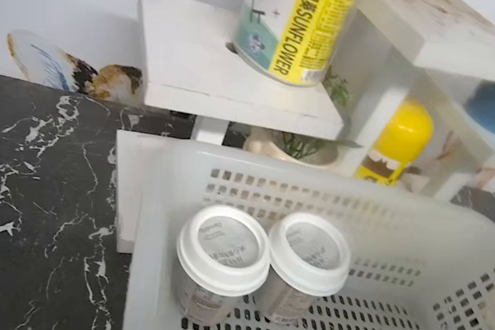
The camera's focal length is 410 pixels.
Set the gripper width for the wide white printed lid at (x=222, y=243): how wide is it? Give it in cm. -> That'd be about 6.8 centimeters.
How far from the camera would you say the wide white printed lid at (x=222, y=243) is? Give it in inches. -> It's about 12.1 inches away.
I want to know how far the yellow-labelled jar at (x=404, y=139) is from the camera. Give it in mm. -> It's roughly 429 millimeters from the lens.
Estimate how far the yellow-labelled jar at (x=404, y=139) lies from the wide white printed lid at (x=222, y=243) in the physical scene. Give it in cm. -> The distance is about 24.5 centimeters.
